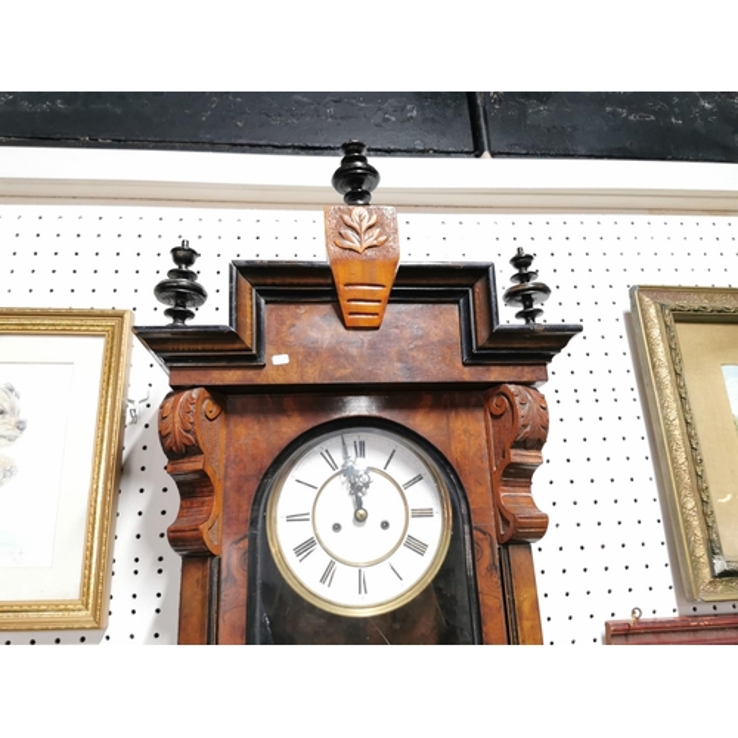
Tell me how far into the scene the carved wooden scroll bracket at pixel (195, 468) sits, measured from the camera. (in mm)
Approximately 884 mm.

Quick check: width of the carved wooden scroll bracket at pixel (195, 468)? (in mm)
Approximately 50 mm.

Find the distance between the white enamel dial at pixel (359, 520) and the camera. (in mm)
Approximately 904 mm.

